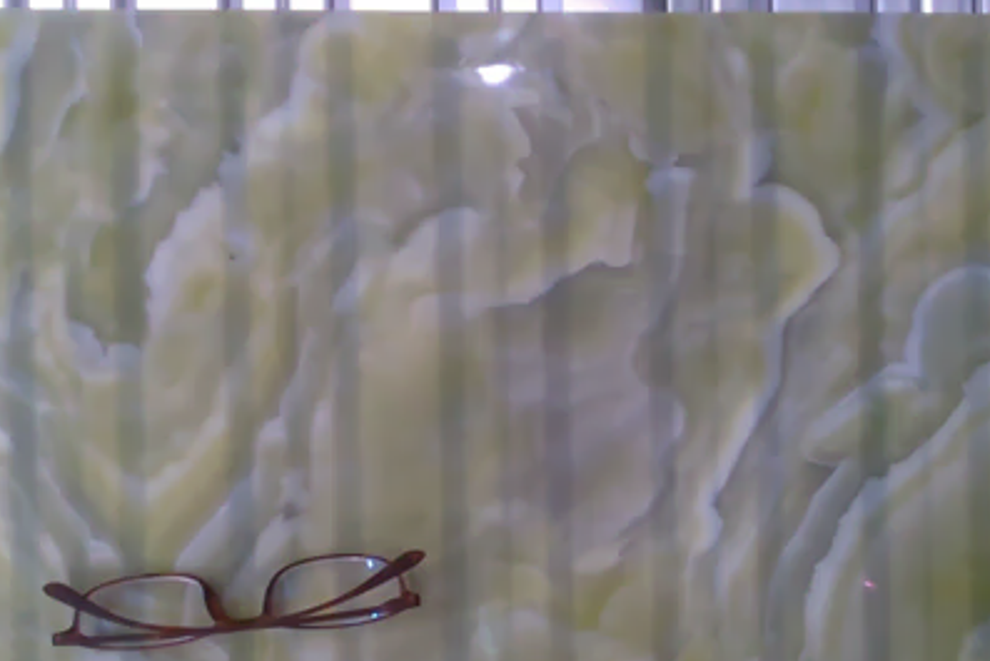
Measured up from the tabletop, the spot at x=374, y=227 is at 0 mm.
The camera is 426 mm above the tabletop.
